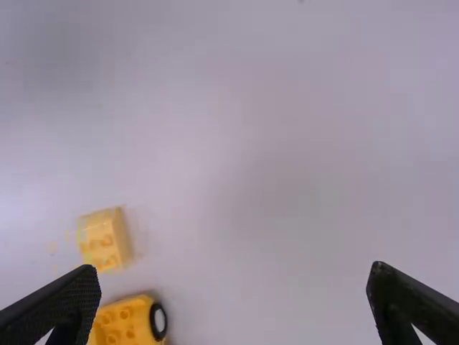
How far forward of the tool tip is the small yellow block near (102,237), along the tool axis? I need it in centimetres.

The small yellow block near (102,237) is 10.6 cm ahead.

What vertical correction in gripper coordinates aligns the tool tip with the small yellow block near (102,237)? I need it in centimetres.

The TCP, moving up or down in the tool frame to center on the small yellow block near (102,237), needs to go 6.7 cm down.

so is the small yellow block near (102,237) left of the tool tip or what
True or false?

True.

